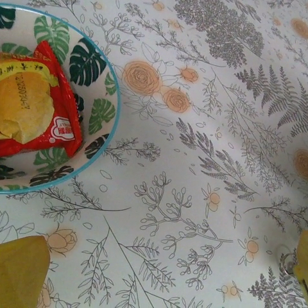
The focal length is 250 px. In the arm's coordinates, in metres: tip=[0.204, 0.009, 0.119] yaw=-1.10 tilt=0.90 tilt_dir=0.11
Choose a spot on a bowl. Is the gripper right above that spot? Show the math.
Bowl: pixel (95, 145)
Where the gripper would land: (113, 248)
Offset right in the image ≈ -0.025 m
Offset up in the image ≈ 0.061 m
Image right, in the arm's axes = (cos(yaw), sin(yaw)) = (cos(-1.10), sin(-1.10)) = (0.454, -0.891)
Image up, in the arm's axes = (-sin(yaw), cos(yaw)) = (0.891, 0.454)
Move = offset right × image right + offset up × image up = -0.025 × (0.454, -0.891) + 0.061 × (0.891, 0.454) = (0.043, 0.050) m
Goal = tip + move = (0.204, 0.009) + (0.043, 0.050) = (0.247, 0.059) m
Distance to move = √(0.043² + 0.050²) = 0.066 m
Lined up (within 0.02 m)? 0.066 ≥ 0.02, so no
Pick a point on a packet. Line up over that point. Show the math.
Packet: pixel (18, 102)
Where the gripper would land: (113, 248)
Offset right in the image ≈ -0.073 m
Offset up in the image ≈ 0.083 m
Image right, in the arm's axes = (cos(yaw), sin(yaw)) = (cos(-1.10), sin(-1.10)) = (0.454, -0.891)
Image up, in the arm's axes = (-sin(yaw), cos(yaw)) = (0.891, 0.454)
Move = offset right × image right + offset up × image up = -0.073 × (0.454, -0.891) + 0.083 × (0.891, 0.454) = (0.041, 0.103) m
Goal = tip + move = (0.204, 0.009) + (0.041, 0.103) = (0.245, 0.112) m
Distance to move = √(0.041² + 0.103²) = 0.111 m
Lined up already (within 0.02 m)? 0.111 ≥ 0.02, so no
